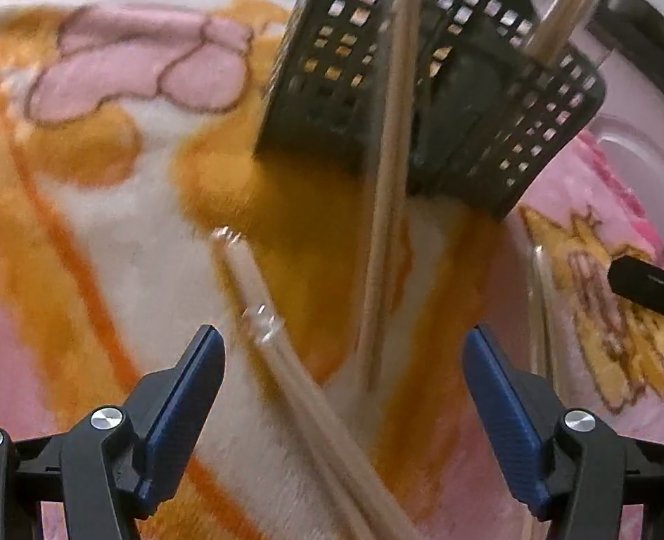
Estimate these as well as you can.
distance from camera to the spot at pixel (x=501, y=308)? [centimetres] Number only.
22.8
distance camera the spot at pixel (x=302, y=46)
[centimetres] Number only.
18.0
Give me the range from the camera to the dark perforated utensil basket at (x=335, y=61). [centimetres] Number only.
18.9
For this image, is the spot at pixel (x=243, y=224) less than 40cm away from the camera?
Yep.
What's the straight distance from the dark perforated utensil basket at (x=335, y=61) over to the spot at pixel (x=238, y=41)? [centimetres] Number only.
13.3
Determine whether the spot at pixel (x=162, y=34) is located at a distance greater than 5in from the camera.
Yep.
